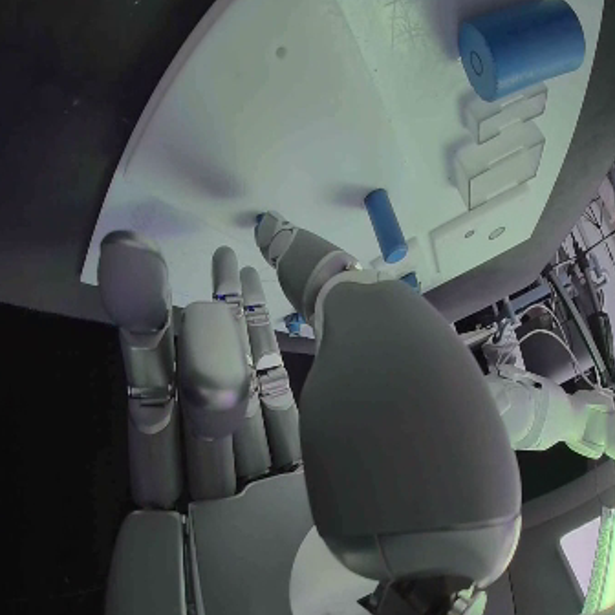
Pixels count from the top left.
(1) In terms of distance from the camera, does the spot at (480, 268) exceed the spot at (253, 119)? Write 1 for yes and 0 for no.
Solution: 1
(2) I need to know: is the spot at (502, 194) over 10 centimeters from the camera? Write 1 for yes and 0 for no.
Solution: 1
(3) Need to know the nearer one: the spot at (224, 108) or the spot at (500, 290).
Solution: spot at (224, 108)
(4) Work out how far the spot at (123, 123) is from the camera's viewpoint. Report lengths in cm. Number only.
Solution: 9.2
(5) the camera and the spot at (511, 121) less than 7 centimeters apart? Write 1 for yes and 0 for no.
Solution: 0
